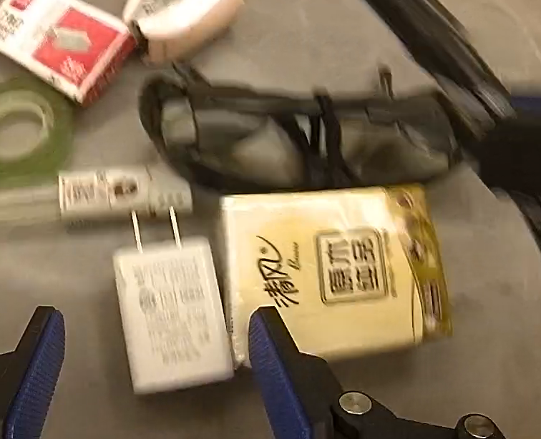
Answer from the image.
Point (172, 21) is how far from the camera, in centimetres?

About 17.4 cm.

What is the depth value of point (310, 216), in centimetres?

About 14.3 cm from the camera.

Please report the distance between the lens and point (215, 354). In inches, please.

I'd estimate 4.8 in.

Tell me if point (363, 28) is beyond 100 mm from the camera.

yes

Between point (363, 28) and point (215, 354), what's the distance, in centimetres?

Around 20.2 cm, point to point.

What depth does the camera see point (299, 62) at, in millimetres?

211 mm or so.

